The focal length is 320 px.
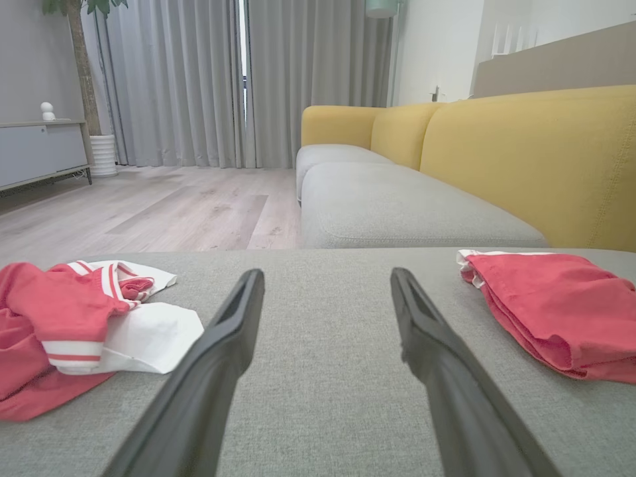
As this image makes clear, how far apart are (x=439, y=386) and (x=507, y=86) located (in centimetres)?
184.1

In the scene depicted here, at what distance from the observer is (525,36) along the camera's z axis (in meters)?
1.716

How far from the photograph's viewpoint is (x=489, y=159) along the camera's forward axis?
1.084 meters

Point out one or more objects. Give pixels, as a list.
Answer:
- crumpled garment (0,331)

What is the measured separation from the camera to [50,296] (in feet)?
0.802

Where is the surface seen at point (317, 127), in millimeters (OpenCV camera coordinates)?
(-7, -964, 2856)

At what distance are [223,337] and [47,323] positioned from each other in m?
0.225

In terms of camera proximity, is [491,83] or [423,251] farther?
[491,83]

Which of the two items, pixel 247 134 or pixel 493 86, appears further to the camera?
pixel 247 134

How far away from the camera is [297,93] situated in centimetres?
357.6

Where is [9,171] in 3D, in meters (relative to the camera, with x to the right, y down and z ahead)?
(-1.809, -0.392, 1.882)

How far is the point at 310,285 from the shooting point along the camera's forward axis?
0.382 meters

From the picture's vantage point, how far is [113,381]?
243 mm

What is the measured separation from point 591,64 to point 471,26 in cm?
96.4

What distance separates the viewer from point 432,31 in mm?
2335

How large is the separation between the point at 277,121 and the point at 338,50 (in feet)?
3.180

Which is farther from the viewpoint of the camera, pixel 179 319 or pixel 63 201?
pixel 63 201

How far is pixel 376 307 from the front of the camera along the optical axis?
0.334 metres
